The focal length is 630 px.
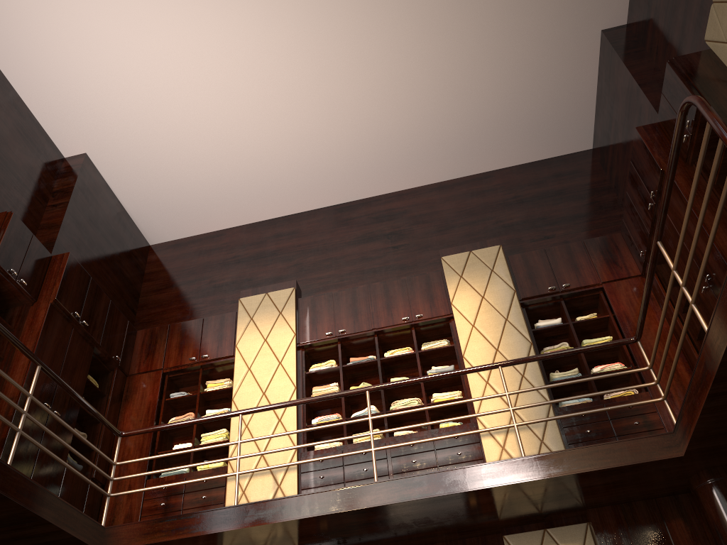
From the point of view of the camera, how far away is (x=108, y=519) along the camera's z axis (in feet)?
17.1

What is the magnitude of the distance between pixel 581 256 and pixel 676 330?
1.12 meters

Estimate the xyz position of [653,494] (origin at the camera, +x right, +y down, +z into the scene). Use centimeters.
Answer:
(195, 149, 424)

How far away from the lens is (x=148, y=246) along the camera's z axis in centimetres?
782

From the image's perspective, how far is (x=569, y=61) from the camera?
6.41 metres

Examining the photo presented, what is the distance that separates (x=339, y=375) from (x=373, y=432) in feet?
5.14

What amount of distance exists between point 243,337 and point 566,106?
4205mm

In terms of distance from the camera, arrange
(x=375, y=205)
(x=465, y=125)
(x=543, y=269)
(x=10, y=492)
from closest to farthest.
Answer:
(x=10, y=492), (x=543, y=269), (x=465, y=125), (x=375, y=205)

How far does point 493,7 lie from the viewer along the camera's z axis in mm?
5914

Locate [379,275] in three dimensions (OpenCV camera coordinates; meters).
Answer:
(0.17, 0.03, 6.73)

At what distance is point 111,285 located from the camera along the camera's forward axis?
6.71 m

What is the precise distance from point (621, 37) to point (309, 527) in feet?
17.0

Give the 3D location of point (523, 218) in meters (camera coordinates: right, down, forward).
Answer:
(1.73, -0.59, 6.82)

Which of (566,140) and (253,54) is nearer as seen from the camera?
(253,54)

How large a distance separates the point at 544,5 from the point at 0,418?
5.58 m

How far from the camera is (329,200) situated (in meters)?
7.55

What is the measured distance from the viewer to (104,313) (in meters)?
5.95

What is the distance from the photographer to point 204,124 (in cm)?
662

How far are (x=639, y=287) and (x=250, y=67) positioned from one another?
419 centimetres

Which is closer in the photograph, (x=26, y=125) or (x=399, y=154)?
(x=26, y=125)

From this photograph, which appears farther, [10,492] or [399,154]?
[399,154]

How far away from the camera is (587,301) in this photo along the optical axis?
19.0 feet

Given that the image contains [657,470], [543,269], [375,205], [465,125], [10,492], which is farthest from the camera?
[375,205]
